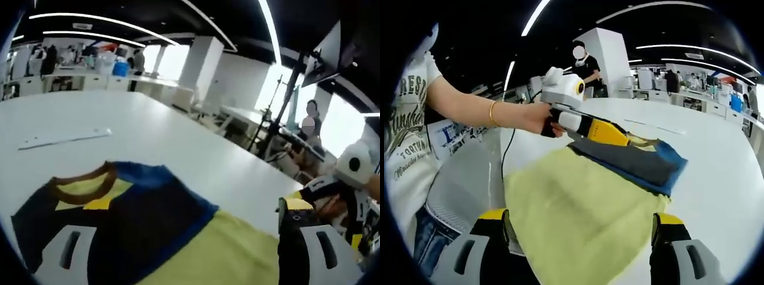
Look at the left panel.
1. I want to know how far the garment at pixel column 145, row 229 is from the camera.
~0.5 ft
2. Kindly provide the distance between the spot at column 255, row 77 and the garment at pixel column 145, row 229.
~15.7 ft
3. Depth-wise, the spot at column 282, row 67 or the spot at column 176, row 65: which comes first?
the spot at column 282, row 67
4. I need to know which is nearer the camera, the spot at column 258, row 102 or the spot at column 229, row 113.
the spot at column 229, row 113
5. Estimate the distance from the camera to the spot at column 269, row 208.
~0.9 ft
